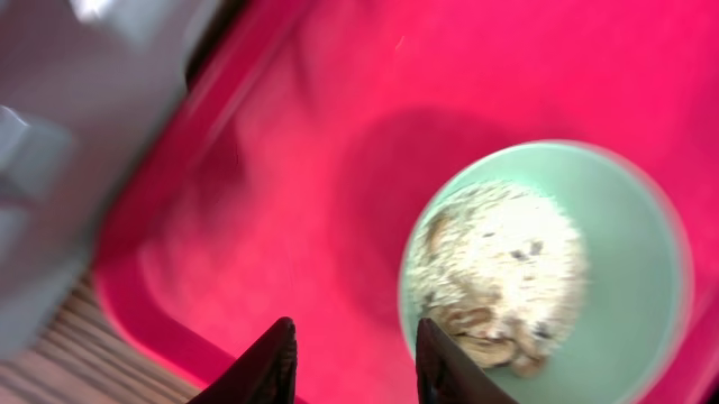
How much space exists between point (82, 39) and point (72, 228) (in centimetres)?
8.1

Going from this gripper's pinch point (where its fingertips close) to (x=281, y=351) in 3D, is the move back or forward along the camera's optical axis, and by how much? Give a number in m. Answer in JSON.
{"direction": "back", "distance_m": 0.018}

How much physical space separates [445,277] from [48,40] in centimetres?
17.5

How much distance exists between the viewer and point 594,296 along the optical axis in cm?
18.7

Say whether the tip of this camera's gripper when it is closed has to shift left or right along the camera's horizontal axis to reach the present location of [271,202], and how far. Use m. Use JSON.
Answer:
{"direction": "left", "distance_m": 0.041}

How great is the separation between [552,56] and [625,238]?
99 millimetres

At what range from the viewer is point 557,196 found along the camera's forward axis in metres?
0.187

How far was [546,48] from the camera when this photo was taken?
18.7 cm

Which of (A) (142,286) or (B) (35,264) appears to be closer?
(B) (35,264)

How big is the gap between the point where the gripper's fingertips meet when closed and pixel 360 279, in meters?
0.088

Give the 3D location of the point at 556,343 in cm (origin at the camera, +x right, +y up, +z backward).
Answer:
(10.5, -7.5, -18.9)

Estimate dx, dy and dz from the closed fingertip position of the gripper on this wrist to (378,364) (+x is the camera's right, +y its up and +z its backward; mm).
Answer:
(11, -48, -90)

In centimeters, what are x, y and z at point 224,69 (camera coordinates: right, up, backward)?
(-6.0, 6.0, -16.4)

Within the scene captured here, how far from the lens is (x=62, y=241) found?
0.147 meters

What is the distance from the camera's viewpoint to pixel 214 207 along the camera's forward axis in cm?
17.4

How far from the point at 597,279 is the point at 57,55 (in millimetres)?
241

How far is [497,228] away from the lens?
185 mm

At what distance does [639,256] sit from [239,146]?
20.1 centimetres

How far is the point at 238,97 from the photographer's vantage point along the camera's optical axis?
0.173m

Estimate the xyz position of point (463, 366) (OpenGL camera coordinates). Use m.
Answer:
(0.020, -0.031, -0.067)

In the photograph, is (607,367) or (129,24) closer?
(129,24)

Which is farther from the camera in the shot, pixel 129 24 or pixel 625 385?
pixel 625 385

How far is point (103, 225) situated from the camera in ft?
0.525

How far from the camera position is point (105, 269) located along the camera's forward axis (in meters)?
0.160

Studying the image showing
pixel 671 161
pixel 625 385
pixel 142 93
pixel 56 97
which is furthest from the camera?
pixel 671 161

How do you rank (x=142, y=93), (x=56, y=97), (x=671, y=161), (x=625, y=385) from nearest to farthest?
(x=56, y=97) < (x=142, y=93) < (x=625, y=385) < (x=671, y=161)

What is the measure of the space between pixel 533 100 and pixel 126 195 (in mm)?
201
